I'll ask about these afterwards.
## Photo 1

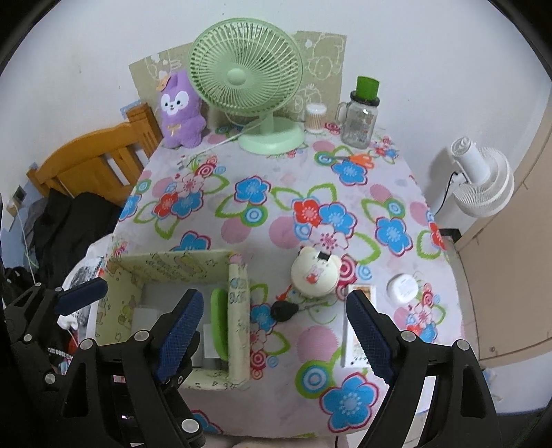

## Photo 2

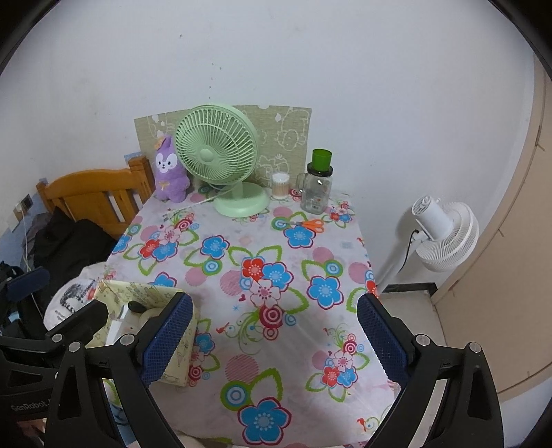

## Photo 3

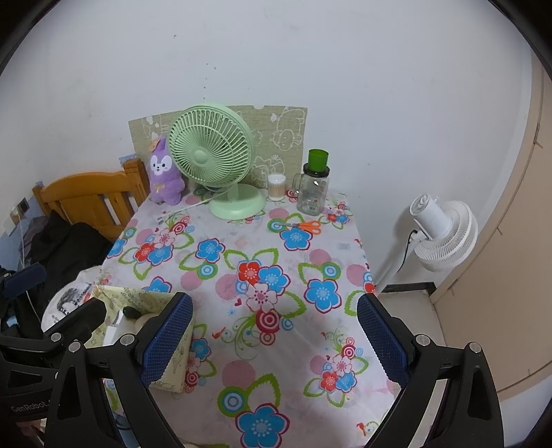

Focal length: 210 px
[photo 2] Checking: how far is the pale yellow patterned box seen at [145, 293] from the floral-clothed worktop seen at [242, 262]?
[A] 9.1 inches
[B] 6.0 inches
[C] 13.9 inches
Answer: [A]
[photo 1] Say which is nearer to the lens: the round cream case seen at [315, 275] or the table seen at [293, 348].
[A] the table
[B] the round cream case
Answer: [A]
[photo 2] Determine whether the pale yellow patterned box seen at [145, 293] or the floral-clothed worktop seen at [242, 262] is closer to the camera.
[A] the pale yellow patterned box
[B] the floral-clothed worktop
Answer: [A]
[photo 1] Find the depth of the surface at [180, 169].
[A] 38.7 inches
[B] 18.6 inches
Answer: [B]
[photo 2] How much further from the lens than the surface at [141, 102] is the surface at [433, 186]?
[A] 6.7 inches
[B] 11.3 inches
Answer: [A]
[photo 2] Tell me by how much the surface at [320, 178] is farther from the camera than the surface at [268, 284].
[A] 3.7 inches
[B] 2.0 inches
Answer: [A]
